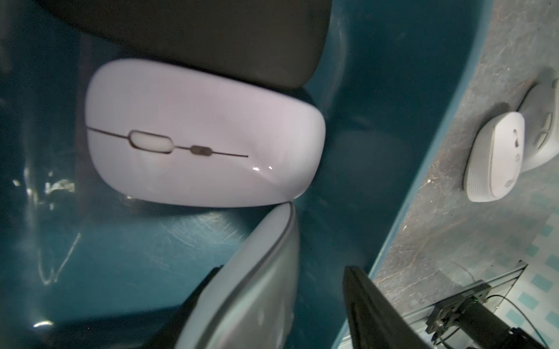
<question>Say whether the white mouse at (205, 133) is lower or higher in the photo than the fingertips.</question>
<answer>Higher</answer>
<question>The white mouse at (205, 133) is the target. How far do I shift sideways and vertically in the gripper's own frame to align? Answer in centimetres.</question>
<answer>3.2 left / 6.4 up</answer>
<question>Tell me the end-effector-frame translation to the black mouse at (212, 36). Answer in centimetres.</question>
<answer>2.6 left / 9.6 up / 2.2 forward</answer>
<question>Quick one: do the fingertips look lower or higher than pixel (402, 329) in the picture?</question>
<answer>Higher</answer>
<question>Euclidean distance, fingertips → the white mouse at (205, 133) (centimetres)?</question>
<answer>7.3</answer>
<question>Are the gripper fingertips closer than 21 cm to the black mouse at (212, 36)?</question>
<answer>Yes</answer>
